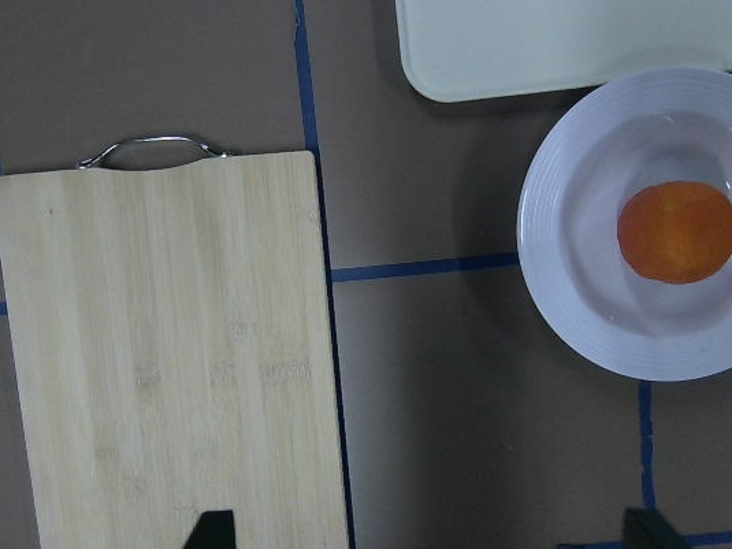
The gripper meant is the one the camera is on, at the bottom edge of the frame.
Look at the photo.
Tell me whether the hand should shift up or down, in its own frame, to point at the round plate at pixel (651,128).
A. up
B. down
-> A
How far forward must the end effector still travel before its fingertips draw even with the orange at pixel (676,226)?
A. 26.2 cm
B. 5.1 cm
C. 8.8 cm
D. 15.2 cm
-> A
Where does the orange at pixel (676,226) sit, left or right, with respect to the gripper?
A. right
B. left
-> A
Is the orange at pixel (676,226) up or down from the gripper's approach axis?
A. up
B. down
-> A
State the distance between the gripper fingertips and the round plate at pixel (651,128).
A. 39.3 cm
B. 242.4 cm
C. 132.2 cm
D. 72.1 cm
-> A
